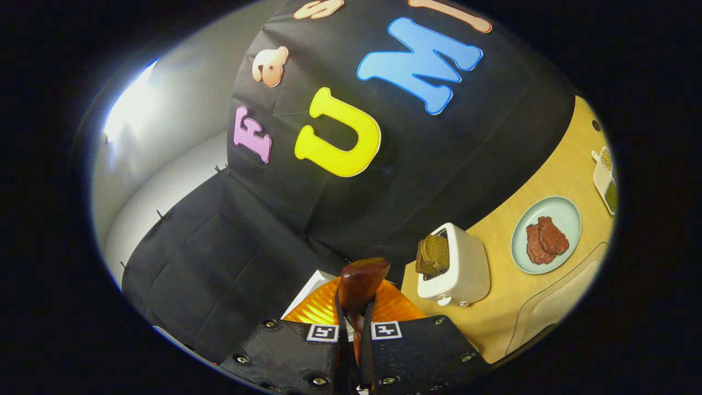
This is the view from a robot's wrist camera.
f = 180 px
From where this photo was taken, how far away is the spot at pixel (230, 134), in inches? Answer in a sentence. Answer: Looking through the camera, the spot at pixel (230, 134) is about 29.6 inches away.
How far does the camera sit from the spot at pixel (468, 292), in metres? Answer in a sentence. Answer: Looking through the camera, the spot at pixel (468, 292) is about 0.268 metres away.
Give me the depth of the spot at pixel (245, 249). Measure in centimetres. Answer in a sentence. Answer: Looking through the camera, the spot at pixel (245, 249) is about 89.4 centimetres away.
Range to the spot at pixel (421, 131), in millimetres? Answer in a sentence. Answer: Relative to the camera, the spot at pixel (421, 131) sits at a depth of 442 millimetres.
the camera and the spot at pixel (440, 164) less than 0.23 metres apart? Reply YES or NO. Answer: NO
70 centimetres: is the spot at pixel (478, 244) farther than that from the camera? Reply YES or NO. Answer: NO
